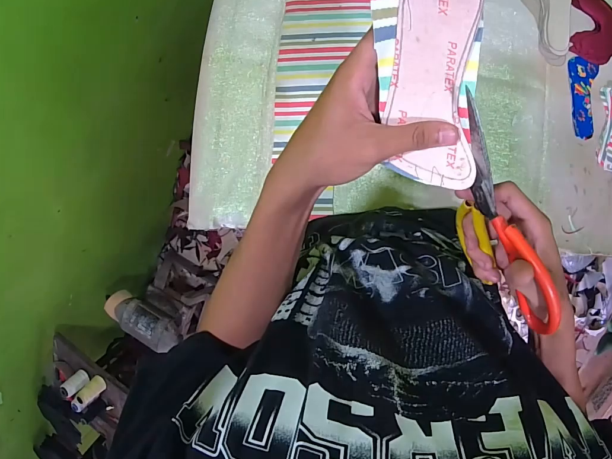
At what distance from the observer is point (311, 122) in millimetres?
242

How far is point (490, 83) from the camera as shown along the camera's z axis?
1.872 feet

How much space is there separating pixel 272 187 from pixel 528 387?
0.248m

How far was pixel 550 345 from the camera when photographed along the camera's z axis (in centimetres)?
27.5

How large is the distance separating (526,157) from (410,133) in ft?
1.634

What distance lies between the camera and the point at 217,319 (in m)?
0.344

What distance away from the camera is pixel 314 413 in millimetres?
200

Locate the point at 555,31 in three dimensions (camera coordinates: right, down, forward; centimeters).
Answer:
(45.7, -39.5, 50.6)

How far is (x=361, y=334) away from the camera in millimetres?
263

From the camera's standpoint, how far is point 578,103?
1.763 feet

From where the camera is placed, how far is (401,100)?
0.241 metres

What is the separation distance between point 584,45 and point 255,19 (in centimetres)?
66.8

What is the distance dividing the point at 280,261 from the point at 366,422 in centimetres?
15.8

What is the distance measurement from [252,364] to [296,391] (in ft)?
0.147

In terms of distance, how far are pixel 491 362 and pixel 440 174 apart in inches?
5.87

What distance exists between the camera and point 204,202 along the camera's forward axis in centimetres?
71.1

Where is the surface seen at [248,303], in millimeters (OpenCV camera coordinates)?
(-54, 67, 327)

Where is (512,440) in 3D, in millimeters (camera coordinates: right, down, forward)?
(122, 138, 176)
